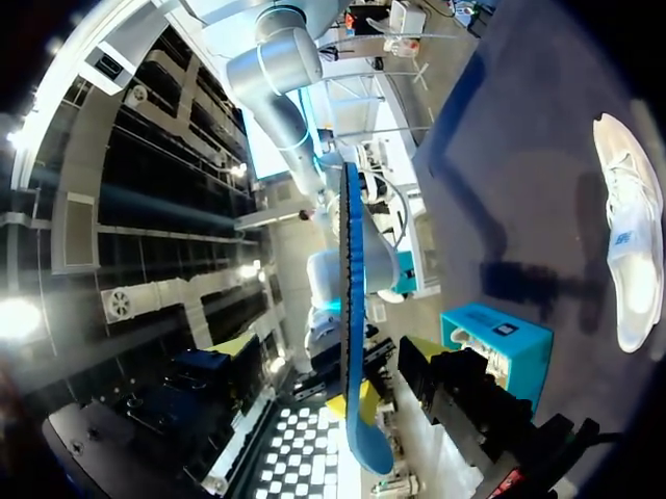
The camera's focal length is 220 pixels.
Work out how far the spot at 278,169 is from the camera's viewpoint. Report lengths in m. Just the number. 1.86
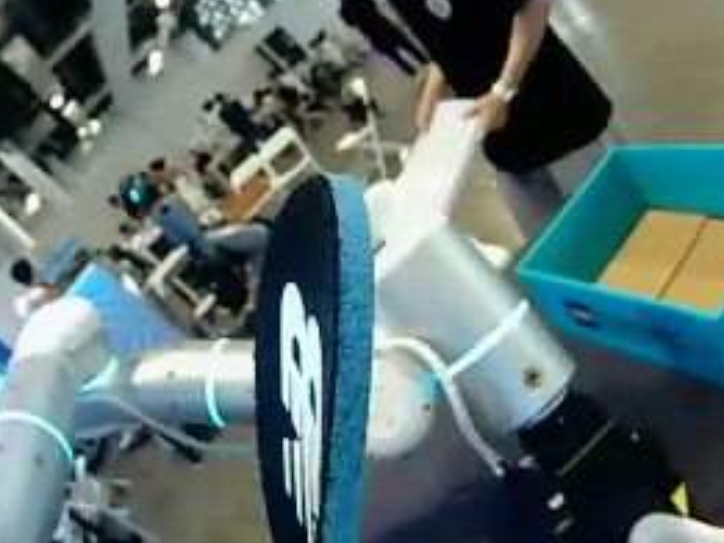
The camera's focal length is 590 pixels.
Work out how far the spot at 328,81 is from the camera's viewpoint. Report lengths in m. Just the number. 6.72
